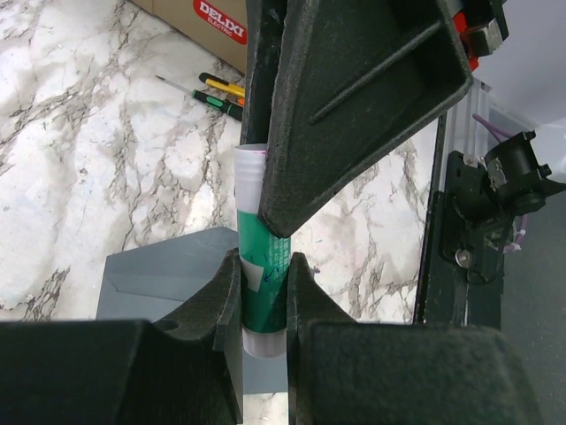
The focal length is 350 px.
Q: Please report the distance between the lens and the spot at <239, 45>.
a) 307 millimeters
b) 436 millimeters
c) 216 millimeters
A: b)
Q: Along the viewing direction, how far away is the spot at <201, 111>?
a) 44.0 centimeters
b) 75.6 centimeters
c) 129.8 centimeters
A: a)
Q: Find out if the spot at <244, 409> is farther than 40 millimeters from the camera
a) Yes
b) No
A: a)
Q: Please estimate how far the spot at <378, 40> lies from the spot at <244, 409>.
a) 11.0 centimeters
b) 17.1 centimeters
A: a)
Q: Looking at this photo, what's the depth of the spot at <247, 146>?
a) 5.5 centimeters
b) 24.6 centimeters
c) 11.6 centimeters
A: c)
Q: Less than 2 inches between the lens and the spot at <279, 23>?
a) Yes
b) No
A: b)
